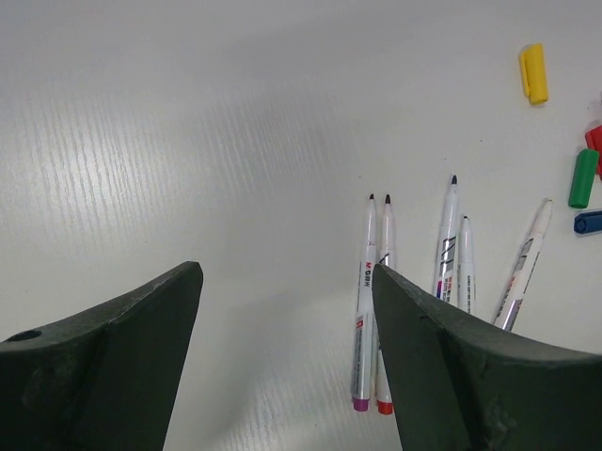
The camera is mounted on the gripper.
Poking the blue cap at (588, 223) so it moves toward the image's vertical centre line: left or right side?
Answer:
right
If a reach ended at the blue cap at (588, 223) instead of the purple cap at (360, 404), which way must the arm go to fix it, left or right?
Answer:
left
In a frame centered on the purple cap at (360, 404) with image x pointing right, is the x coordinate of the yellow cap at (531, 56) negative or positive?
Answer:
positive
